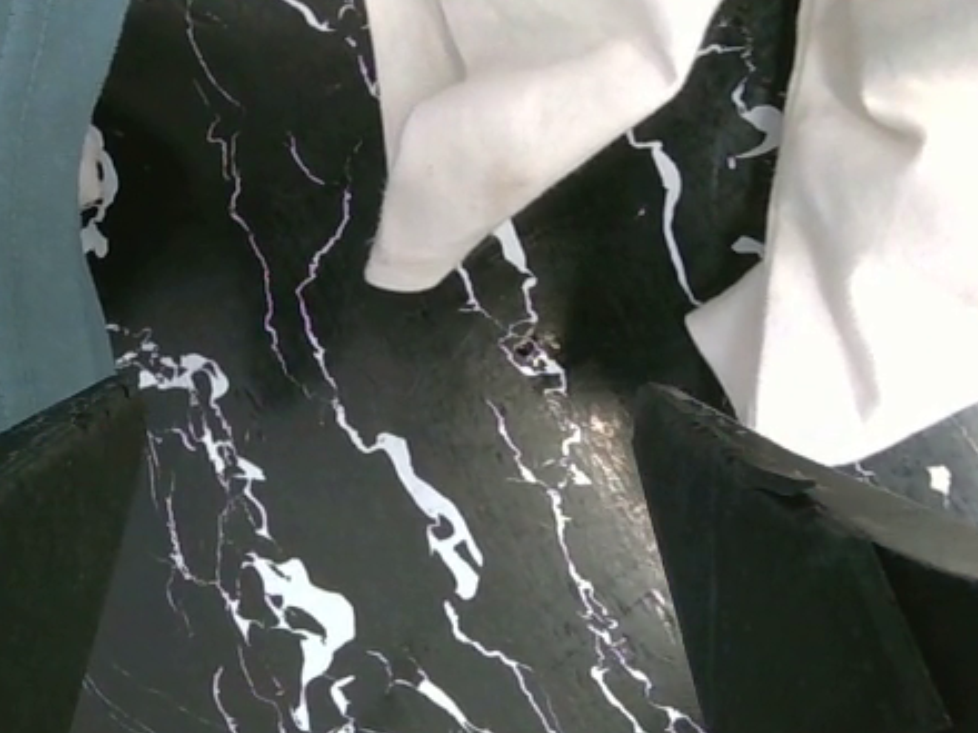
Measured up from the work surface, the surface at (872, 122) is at 34 mm.
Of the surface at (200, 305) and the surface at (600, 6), the surface at (200, 305) is lower.
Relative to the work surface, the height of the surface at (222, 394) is 0 mm.
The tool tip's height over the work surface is 87 mm.
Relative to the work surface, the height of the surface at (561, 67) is 33 mm.
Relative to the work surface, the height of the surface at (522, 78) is 31 mm.
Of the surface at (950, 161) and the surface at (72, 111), the surface at (950, 161) is lower.
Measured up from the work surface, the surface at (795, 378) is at 34 mm.
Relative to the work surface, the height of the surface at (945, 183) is 47 mm.
